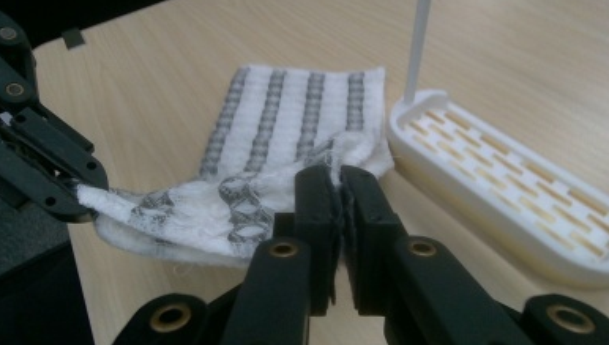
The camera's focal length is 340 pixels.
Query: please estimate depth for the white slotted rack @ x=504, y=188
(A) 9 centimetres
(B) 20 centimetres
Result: B
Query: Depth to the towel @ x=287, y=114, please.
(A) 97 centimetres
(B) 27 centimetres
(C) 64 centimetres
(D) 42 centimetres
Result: B
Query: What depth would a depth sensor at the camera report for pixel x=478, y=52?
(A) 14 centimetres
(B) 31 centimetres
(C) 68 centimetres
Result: B
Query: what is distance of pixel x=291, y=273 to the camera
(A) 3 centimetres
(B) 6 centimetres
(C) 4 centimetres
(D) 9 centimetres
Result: B
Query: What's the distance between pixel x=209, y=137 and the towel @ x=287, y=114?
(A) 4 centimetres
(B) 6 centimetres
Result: B
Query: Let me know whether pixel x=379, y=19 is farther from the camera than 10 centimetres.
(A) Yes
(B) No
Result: A
